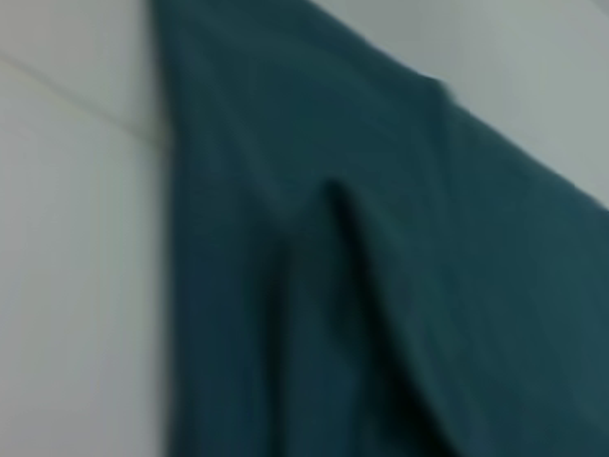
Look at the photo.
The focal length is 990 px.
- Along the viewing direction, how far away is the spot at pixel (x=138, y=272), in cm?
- Around 29.0 centimeters.
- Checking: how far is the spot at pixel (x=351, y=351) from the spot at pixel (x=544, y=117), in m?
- Around 0.379 meters.
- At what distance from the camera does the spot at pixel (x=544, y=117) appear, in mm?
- Around 663 millimeters.
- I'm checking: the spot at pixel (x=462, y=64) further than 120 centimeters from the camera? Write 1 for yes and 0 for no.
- 0
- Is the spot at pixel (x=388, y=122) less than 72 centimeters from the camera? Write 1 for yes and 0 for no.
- 1
